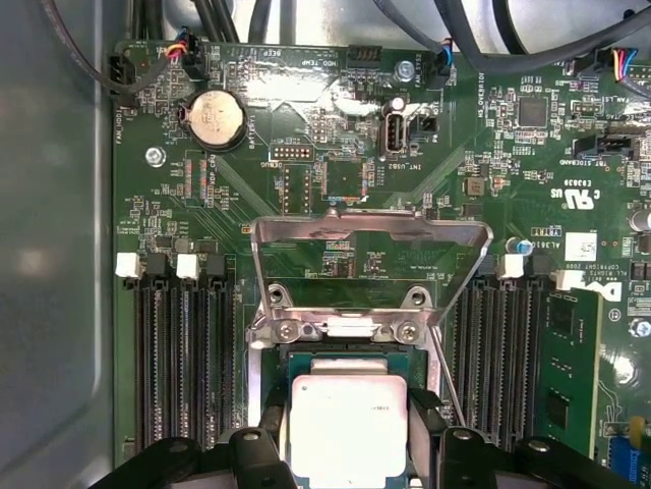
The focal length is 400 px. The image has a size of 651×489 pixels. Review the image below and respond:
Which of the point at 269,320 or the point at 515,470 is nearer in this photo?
the point at 515,470

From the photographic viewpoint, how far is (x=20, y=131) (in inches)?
4.30

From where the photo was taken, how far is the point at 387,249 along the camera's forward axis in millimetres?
160

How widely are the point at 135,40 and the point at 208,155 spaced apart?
5.2 cm

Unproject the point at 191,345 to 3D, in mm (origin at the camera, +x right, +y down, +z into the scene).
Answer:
(-51, 37, 157)

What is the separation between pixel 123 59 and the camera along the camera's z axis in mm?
143

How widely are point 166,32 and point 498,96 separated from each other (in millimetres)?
141

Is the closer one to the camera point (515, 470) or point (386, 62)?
point (515, 470)

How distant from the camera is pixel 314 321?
15.5 centimetres

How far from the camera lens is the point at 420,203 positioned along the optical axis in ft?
0.53

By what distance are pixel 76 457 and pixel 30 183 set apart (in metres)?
0.09

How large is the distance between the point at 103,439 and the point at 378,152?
0.505ft

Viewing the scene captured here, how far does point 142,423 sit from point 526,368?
0.15 metres

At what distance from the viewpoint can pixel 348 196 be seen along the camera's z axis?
159mm

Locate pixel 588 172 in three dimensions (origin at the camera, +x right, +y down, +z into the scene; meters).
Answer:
(0.108, -0.032, 0.162)

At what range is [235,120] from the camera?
0.15 metres

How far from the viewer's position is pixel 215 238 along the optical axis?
6.20 inches

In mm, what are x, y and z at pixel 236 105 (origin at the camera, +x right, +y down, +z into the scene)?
(-33, -54, 150)

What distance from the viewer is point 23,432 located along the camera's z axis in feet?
0.37

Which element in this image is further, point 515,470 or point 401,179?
point 401,179

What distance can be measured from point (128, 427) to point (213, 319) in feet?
0.18
